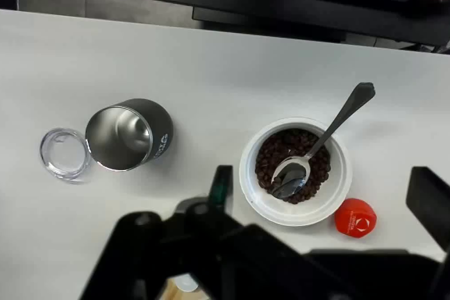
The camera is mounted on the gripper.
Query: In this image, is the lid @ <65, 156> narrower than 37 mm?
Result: No
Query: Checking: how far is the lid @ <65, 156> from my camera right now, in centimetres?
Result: 51.0 cm
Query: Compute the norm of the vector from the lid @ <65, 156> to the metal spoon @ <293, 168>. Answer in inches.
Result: 13.9 in
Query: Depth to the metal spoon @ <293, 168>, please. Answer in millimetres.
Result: 474 mm
